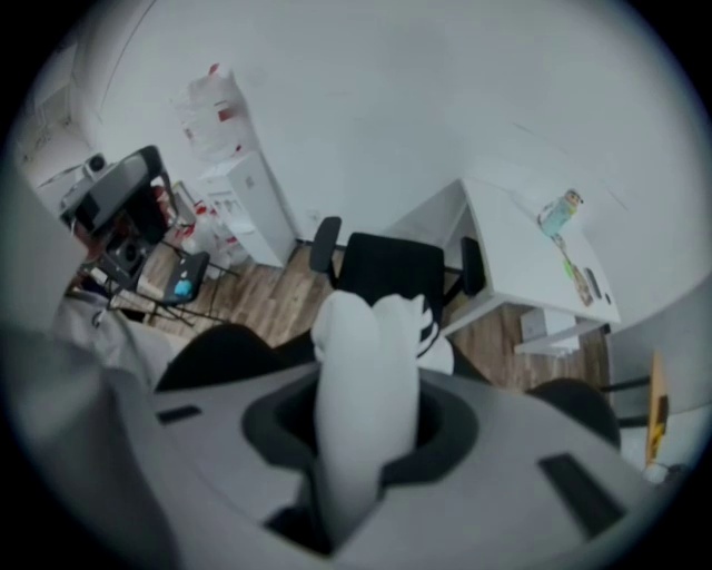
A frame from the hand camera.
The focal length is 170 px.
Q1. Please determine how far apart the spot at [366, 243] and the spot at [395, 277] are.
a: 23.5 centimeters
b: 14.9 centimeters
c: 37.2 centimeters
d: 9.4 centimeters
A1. a

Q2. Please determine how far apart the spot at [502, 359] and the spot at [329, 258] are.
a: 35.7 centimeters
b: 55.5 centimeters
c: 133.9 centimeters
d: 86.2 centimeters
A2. c

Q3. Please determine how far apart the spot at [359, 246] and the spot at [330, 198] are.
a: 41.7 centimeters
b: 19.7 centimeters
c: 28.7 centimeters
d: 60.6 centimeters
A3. a

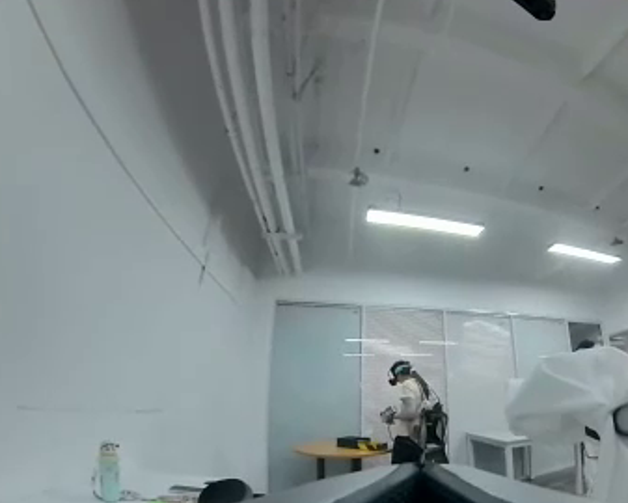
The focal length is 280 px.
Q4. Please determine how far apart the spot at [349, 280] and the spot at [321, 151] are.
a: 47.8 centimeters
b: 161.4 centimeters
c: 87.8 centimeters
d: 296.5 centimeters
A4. b

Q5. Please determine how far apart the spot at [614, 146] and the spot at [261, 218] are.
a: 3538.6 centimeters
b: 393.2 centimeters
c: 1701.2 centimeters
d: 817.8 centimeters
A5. b

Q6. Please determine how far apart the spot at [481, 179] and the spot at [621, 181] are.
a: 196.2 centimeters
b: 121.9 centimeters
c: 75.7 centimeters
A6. a

